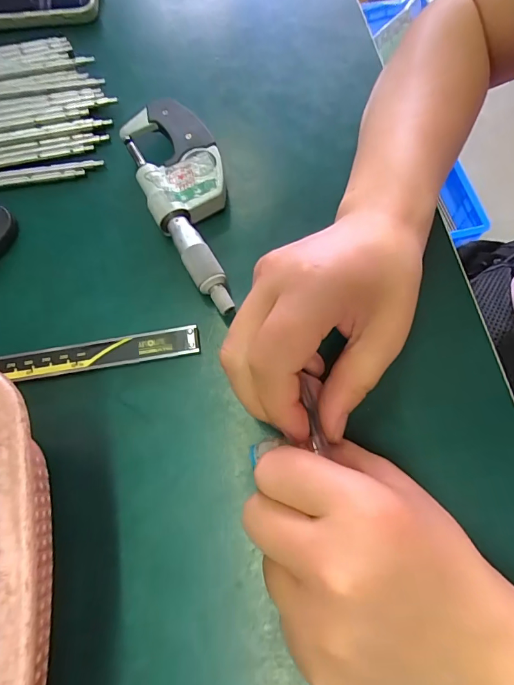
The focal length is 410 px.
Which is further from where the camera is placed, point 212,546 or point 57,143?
point 57,143

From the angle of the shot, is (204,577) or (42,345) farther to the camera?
(42,345)

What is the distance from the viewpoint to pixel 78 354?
23.8 cm

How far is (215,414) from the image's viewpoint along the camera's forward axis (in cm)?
23.2

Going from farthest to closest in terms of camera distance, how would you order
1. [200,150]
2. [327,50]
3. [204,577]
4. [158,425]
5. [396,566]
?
[327,50] > [200,150] > [158,425] > [204,577] > [396,566]

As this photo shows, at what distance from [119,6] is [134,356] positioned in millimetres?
302

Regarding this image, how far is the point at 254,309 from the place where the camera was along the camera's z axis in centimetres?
17.2

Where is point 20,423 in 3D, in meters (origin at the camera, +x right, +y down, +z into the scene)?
(-0.090, 0.031, 0.160)

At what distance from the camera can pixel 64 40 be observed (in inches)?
12.20

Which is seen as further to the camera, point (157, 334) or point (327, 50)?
point (327, 50)

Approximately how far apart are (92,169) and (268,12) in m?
0.20

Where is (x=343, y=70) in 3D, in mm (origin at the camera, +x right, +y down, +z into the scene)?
(66, -209, 299)

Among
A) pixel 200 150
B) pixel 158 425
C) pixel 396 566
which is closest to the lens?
pixel 396 566

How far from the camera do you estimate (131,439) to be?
229mm

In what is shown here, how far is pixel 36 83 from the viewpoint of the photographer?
0.968 ft

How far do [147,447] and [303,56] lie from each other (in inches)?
12.01

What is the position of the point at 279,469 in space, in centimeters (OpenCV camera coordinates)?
(0.9, 4.7, 15.6)

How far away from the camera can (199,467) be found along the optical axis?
0.734ft

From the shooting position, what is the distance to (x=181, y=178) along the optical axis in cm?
25.5

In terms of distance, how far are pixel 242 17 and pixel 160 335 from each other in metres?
0.30

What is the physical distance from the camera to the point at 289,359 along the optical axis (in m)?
0.16

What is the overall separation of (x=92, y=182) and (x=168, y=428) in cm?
17.9

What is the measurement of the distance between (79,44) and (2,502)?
13.05 inches
